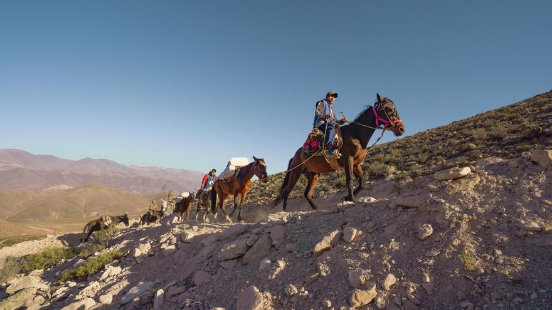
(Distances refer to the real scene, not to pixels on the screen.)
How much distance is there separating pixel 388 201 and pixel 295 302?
2753 mm

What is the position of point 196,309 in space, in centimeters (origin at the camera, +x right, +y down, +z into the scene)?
(-136, 266, 442)

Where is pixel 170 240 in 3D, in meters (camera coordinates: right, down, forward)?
(-3.13, 2.53, 7.61)

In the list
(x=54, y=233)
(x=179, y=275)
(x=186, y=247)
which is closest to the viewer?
(x=179, y=275)

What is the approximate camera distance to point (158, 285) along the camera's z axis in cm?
578

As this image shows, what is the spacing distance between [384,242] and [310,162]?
182 inches

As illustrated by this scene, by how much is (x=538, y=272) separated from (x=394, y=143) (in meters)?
23.0

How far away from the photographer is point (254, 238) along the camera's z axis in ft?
18.9

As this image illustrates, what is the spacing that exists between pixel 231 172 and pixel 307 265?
331 inches

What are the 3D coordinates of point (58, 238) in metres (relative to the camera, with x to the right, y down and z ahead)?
(-16.47, 6.32, 19.47)

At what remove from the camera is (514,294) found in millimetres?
2824

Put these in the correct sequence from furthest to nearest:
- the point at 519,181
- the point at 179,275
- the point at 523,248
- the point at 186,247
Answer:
1. the point at 186,247
2. the point at 179,275
3. the point at 519,181
4. the point at 523,248

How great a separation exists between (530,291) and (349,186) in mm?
4252

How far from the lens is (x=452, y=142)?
15.8 metres

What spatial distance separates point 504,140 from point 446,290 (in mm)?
13950

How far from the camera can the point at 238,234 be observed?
6.63 metres

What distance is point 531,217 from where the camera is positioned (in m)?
3.60

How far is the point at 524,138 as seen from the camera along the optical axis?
12328 mm

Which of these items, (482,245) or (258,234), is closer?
(482,245)

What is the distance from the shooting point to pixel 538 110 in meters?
17.5

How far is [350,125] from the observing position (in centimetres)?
765

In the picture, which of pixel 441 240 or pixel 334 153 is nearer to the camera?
pixel 441 240

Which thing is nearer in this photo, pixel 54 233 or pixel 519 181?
pixel 519 181
